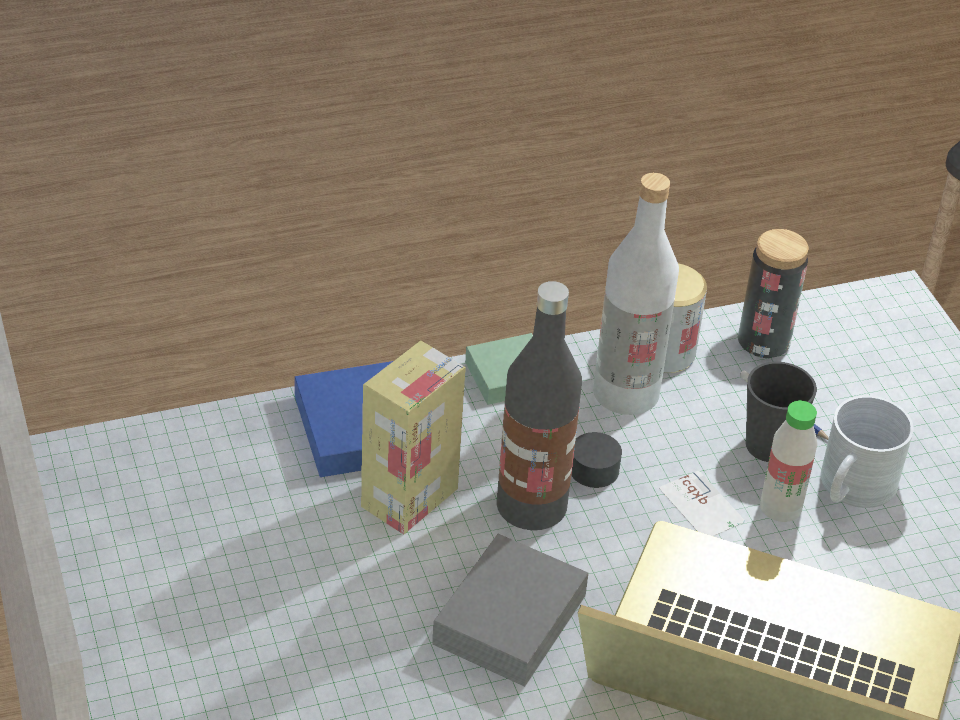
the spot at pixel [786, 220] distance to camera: 3.89 m.
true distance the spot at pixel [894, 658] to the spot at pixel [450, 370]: 0.53 m.
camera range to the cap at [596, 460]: 2.16 m.
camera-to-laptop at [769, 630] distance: 2.02 m.
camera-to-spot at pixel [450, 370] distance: 2.03 m.
